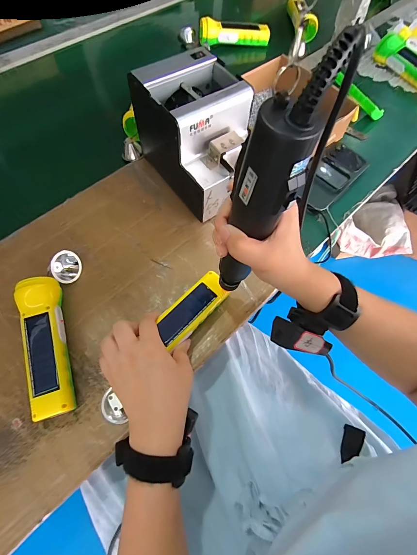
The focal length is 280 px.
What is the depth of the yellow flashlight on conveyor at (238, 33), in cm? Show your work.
Edges: (199, 29), (270, 39)
Physical size ≈ 16.9 cm
Size in pixels = √((270 − 199)² + (39 − 29)²) = 72 px
Distance = focal length × physical size ÷ size in pixels = 280 × 16.9 ÷ 72 = 65.7 cm
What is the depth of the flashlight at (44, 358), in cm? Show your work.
Edges: (35, 276), (55, 416)
Physical size ≈ 17.2 cm
Size in pixels = √((55 − 35)² + (416 − 276)²) = 141 px
Distance = focal length × physical size ÷ size in pixels = 280 × 17.2 ÷ 141 = 34.2 cm
